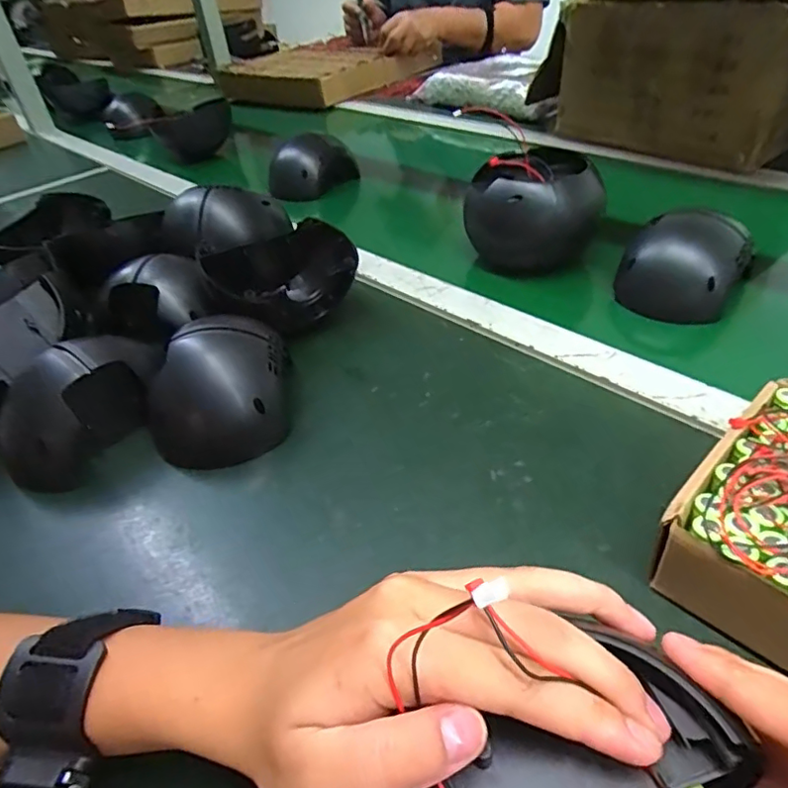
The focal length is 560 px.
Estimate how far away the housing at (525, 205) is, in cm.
55.7
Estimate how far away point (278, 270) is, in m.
0.459
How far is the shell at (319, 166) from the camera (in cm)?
75.5
